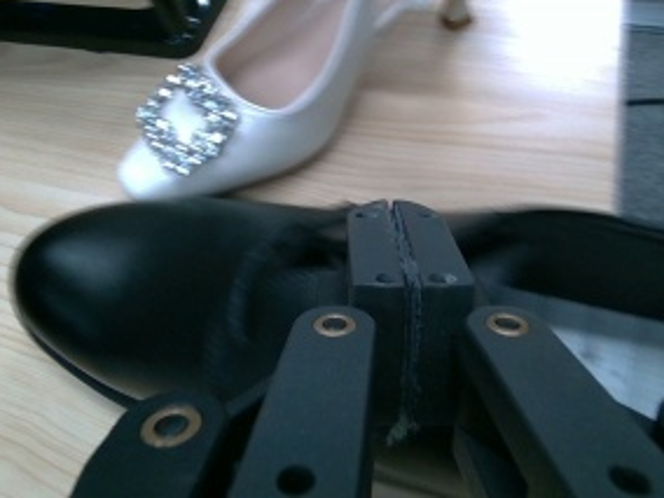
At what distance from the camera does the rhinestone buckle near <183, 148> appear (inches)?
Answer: 9.1 inches
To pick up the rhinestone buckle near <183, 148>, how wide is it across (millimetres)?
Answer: 40 millimetres
